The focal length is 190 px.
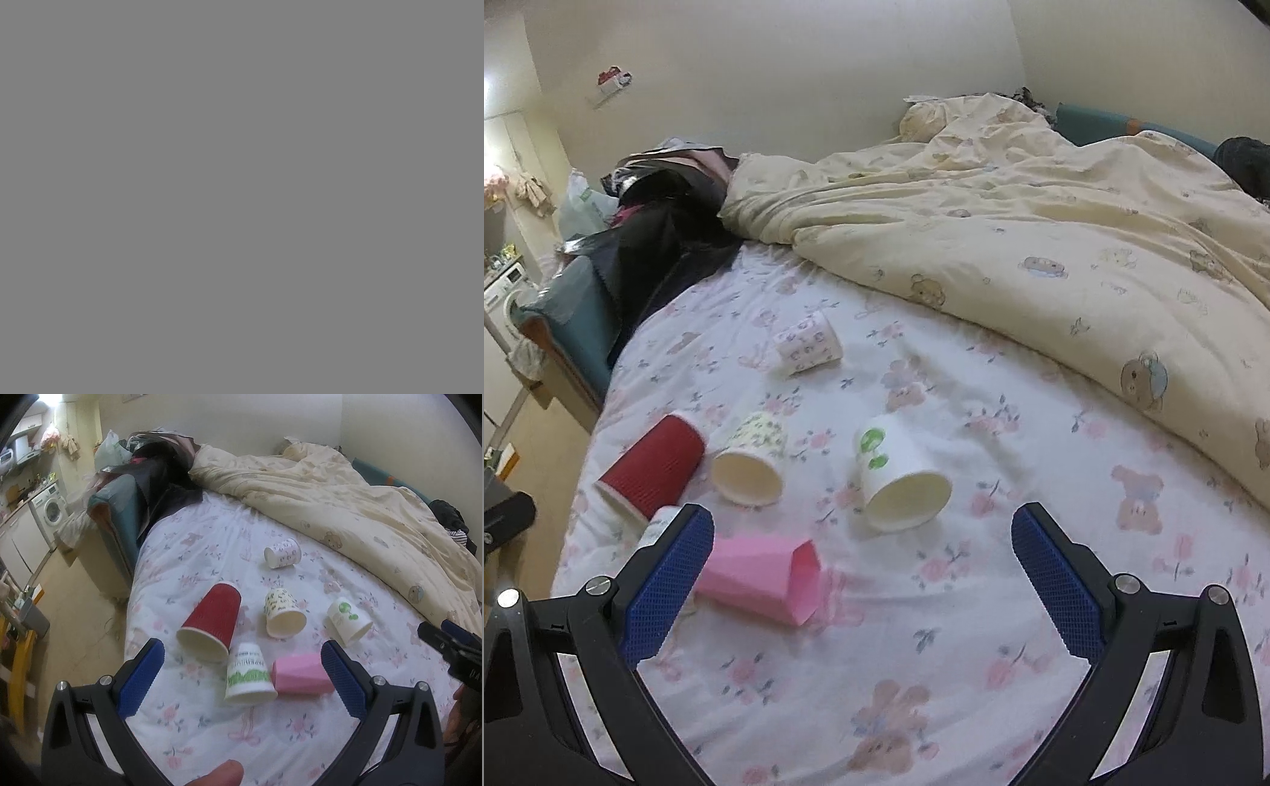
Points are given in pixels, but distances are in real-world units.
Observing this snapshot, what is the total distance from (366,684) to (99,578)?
1002 mm

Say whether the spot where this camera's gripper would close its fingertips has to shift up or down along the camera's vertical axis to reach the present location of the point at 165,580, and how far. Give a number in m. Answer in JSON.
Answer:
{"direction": "up", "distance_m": 0.051}

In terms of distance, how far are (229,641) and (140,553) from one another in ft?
1.199

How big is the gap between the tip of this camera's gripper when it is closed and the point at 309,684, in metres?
0.168

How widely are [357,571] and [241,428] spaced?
1372 mm

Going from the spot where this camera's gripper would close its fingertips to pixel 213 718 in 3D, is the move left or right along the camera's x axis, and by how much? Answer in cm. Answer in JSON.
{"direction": "left", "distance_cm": 4.4}

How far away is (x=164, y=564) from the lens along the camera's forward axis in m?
0.421

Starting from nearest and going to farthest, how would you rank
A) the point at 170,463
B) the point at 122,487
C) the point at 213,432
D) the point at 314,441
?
1. the point at 122,487
2. the point at 170,463
3. the point at 213,432
4. the point at 314,441

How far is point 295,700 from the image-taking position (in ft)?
0.816

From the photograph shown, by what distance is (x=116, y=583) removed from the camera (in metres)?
0.745

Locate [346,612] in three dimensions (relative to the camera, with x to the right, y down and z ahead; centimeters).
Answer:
(19.2, 4.7, 30.4)

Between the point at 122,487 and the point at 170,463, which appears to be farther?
the point at 170,463

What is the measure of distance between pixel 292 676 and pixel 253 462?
47.77 inches

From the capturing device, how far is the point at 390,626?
320mm

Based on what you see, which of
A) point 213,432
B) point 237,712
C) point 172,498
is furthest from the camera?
point 213,432

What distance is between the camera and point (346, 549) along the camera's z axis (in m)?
0.453

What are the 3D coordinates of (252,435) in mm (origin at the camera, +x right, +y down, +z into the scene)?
(81, -1189, 1099)

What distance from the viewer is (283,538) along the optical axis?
532 millimetres

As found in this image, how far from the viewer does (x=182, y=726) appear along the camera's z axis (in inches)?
8.22

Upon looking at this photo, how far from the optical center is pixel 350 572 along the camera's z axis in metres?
0.433

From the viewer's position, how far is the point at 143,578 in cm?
38.7

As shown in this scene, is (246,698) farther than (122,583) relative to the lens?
No

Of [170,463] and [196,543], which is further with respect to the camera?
[170,463]

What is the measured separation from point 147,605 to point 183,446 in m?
1.034

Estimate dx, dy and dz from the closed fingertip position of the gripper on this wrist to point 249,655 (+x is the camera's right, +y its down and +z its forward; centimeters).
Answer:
(1.0, 6.0, 11.8)

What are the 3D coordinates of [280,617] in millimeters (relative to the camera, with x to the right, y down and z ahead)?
(63, 48, 293)

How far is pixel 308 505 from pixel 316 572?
0.236m
